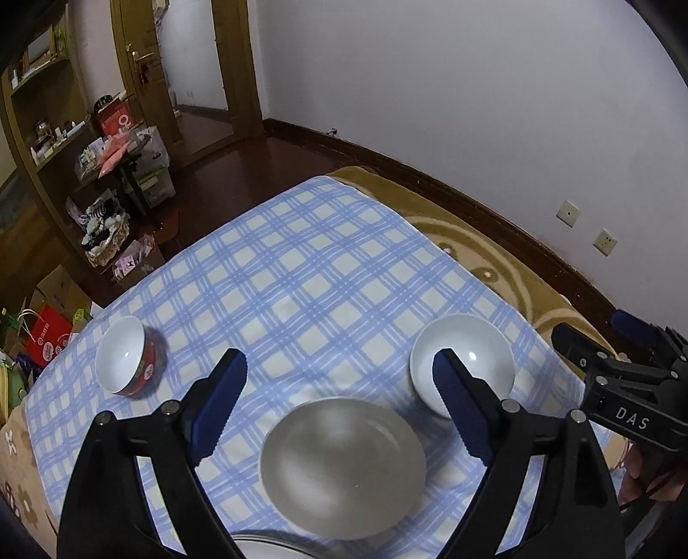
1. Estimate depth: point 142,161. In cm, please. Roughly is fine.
98 cm
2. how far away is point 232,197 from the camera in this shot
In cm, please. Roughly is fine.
129 cm
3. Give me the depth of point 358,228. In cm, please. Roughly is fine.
41 cm
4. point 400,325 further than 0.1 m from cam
yep
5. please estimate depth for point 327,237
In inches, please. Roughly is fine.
16 in
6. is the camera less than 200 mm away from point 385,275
nope
